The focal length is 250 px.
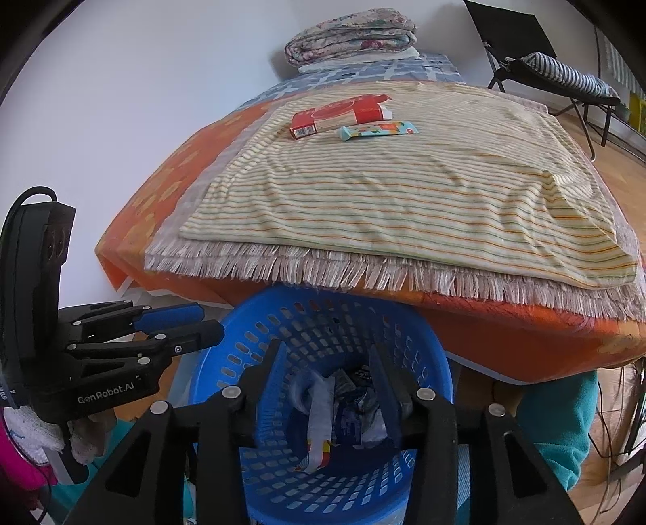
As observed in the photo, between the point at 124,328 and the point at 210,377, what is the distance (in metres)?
0.130

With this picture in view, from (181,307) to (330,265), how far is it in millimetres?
123

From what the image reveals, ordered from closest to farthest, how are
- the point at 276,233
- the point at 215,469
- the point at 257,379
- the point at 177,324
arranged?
the point at 215,469
the point at 257,379
the point at 177,324
the point at 276,233

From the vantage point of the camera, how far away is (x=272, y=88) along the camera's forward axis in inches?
41.26

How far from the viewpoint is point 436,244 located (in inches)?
6.65

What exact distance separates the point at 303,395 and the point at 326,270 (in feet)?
0.995

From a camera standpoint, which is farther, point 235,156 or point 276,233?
point 235,156

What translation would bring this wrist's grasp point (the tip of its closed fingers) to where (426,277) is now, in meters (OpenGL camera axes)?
(0.069, 0.039, -0.034)

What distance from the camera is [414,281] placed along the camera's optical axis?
0.164 meters

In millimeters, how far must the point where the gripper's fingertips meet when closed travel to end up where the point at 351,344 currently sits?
246

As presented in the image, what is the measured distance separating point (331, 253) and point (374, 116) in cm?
24.4

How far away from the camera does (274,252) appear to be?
0.211 meters

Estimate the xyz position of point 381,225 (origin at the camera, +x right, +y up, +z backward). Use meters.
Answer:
(0.046, 0.045, -0.193)

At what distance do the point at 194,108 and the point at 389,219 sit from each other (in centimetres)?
107.2

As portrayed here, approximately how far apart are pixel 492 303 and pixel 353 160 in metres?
0.204

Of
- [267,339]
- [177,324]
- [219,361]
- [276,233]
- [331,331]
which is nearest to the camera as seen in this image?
[177,324]

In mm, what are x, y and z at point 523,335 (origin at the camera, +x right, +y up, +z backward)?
(164, -45, -153)

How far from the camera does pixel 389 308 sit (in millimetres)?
228

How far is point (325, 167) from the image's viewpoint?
0.257 metres

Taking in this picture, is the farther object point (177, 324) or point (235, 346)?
point (235, 346)

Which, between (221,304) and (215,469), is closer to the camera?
(215,469)

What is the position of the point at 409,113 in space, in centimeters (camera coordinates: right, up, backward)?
(12.9, 25.5, -30.1)

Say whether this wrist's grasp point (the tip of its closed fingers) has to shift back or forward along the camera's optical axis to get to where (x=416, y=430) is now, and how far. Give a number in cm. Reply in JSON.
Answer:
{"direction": "back", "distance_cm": 6.6}

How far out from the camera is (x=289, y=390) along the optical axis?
0.385 m

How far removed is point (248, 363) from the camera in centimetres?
29.6

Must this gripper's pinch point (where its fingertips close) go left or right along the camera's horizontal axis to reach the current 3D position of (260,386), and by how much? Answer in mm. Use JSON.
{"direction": "left", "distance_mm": 24}

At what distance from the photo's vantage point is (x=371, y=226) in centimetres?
19.3
